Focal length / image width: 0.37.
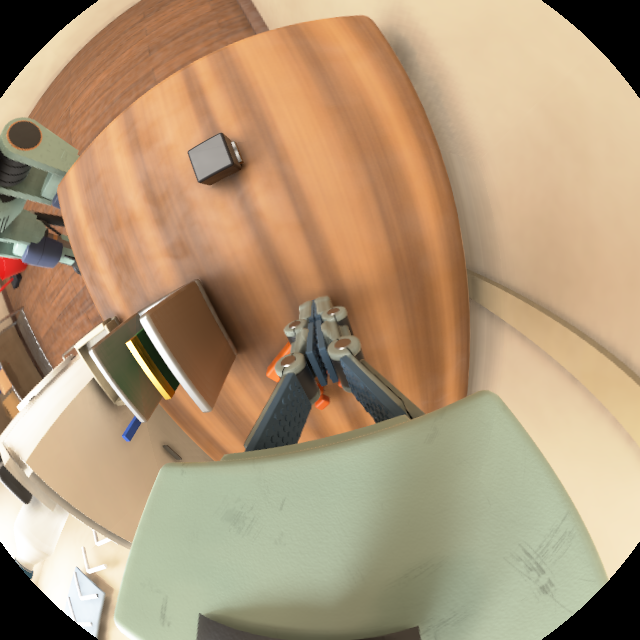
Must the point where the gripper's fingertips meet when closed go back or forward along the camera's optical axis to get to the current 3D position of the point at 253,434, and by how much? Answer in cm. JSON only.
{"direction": "back", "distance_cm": 9.3}

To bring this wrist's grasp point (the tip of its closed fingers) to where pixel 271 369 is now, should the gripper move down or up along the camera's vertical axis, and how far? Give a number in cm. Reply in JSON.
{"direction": "down", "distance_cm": 4.3}

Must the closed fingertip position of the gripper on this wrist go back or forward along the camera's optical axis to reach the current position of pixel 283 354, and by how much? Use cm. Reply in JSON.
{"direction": "forward", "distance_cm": 3.0}

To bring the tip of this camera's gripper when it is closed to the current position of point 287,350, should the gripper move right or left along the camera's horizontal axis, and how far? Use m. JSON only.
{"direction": "left", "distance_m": 0.027}

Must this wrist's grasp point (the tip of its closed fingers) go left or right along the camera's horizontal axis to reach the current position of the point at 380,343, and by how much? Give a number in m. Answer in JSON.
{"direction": "right", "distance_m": 0.057}

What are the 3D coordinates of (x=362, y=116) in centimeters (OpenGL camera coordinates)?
(3.3, 15.8, -13.1)

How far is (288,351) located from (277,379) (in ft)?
0.109

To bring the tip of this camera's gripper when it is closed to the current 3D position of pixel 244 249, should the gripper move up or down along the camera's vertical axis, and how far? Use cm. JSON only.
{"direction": "up", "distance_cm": 5.8}

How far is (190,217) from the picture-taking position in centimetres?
15.9

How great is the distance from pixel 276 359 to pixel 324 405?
0.065 metres

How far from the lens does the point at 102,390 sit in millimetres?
216

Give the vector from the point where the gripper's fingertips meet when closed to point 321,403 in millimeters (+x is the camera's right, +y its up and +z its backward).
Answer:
(2, -79, -46)

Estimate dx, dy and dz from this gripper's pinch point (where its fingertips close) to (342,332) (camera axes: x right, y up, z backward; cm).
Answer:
(1.3, -0.5, 3.7)

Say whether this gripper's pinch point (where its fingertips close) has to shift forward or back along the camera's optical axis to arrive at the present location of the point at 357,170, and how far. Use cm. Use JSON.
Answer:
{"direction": "back", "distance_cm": 1.9}

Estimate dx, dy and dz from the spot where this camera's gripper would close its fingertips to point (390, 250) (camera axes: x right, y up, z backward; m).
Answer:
(0.058, 0.058, -0.009)

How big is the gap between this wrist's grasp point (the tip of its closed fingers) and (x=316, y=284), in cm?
3.6

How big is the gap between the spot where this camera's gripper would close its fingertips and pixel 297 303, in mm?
35

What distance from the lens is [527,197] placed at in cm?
10.0

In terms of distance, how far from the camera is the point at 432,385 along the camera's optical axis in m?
0.244
